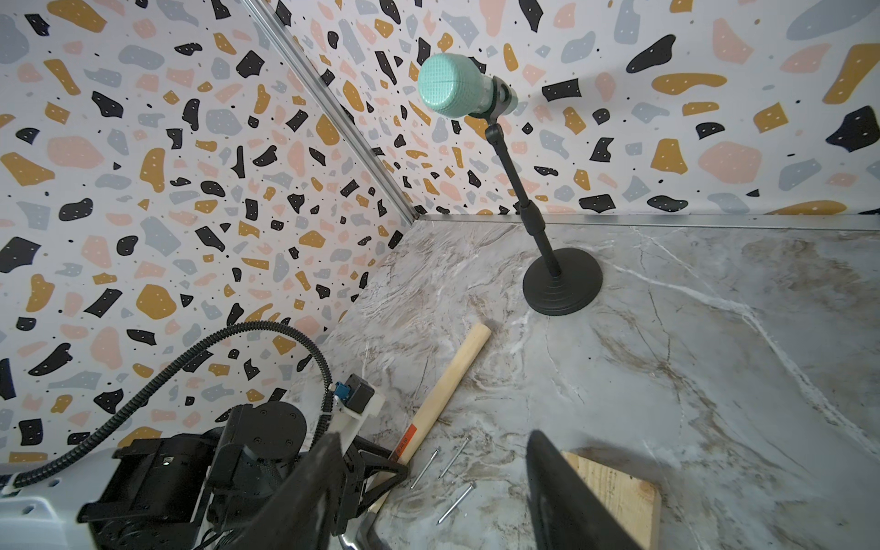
Along the hand's own axes, what displacement gets it to the mint-green microphone at (x=456, y=90) (cm)? Leave out the unit. Use signs: + is right and up and forward. 2, 10, 21
Is the round-based stand at (x=560, y=294) on the gripper's right or left side? right
Compute the lateral displacement of the orange label at (x=410, y=430) from the center of the fingertips. Answer in cm. Leave out the unit. Count right as positive. -3
left/right distance from the fingertips to the hammer at (x=478, y=338)
Answer in cm. Leave out the unit. Count right as positive. 7
If the hand keeps moving straight where it points, how far until the fingertips are level with the orange label at (x=410, y=430) (cm)? Leave out the unit. 24
How far to go forward till I'm level with the hammer at (x=478, y=338) (cm)? Leave out the unit. 33
In the direction the gripper is pointing, how far off is the round-based stand at (x=560, y=294) (cm)? Leave out the unit. 33
